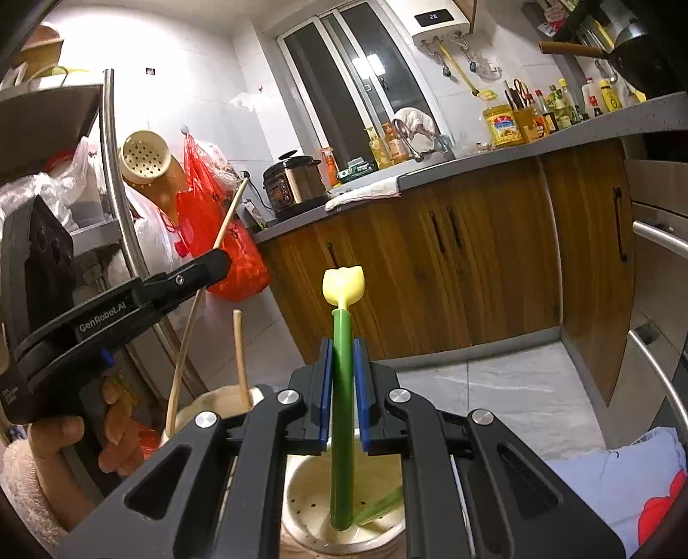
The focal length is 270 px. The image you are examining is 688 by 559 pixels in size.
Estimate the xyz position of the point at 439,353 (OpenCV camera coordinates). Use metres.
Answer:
(0.410, 0.295, 1.025)

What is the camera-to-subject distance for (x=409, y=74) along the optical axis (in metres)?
1.218

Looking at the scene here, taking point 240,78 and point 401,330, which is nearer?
point 401,330

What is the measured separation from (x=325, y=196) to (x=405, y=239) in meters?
0.475

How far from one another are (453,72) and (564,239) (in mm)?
1051

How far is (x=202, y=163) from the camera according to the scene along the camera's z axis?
850 mm

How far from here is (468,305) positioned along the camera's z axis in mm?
905

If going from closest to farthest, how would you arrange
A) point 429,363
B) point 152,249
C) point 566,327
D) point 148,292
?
point 148,292, point 152,249, point 566,327, point 429,363

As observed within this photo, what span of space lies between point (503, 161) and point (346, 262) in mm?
682

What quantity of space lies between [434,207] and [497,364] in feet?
2.209

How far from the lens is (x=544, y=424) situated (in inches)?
21.50

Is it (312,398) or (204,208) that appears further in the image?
(204,208)

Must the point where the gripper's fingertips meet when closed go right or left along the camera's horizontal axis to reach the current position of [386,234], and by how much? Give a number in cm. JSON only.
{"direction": "right", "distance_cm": 16.0}

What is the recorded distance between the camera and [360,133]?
4.738ft

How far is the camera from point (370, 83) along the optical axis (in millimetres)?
1308

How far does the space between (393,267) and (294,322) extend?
54.0cm

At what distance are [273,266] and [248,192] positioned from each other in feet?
1.283

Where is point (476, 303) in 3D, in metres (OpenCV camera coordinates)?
(0.502, 0.079, 0.891)

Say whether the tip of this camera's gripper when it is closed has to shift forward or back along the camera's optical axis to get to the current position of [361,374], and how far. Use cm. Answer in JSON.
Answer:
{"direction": "back", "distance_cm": 3.6}

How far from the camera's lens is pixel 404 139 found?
1063 millimetres

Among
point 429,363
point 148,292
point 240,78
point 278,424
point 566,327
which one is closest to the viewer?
point 278,424

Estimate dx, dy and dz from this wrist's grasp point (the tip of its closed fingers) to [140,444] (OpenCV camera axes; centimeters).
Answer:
(-36.5, 25.8, 17.8)

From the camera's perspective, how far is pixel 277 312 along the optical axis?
120.5 cm

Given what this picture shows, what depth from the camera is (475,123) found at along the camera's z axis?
1.041 m

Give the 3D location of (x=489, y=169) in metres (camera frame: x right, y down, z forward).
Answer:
(0.484, -0.369, 0.711)

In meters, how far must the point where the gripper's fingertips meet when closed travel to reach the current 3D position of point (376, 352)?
1.044

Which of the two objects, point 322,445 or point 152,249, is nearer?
point 322,445
